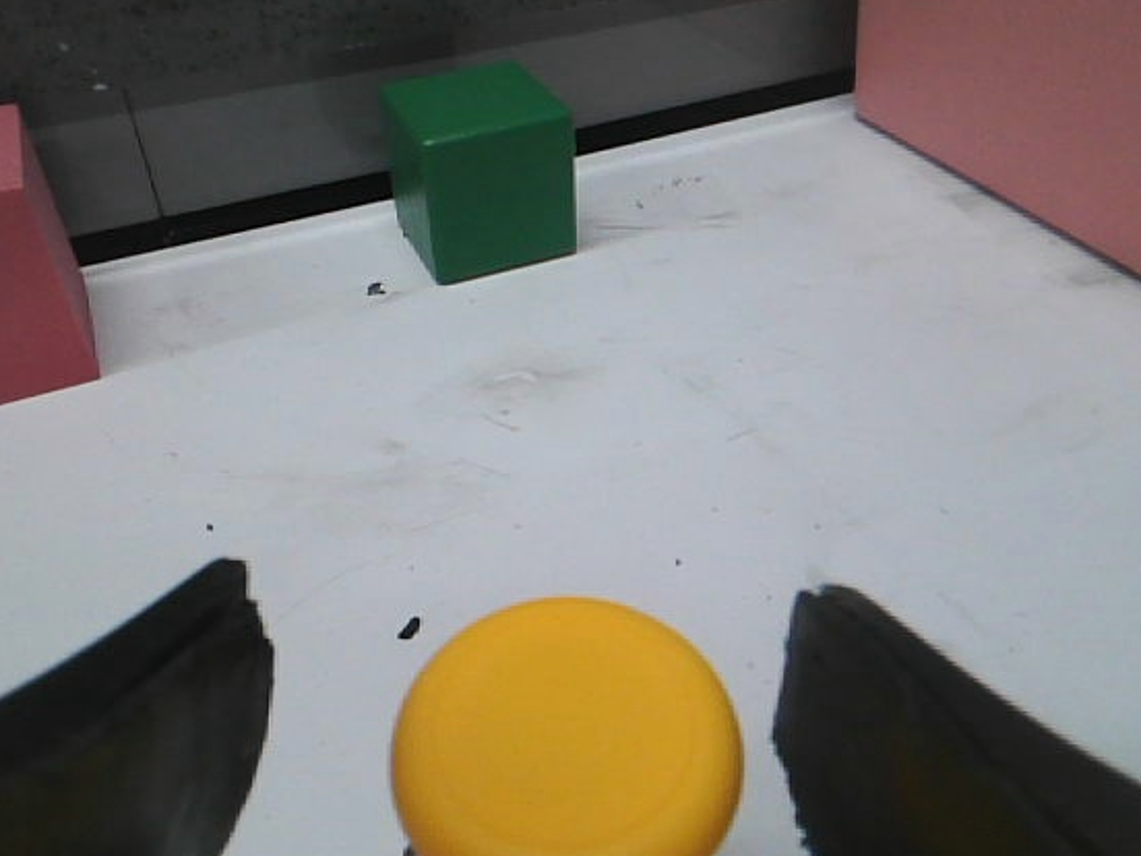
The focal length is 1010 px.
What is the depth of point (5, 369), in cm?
27.6
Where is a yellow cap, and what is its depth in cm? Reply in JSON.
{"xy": [569, 741], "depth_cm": 10.7}
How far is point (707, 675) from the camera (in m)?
0.114
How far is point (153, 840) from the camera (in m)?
0.088
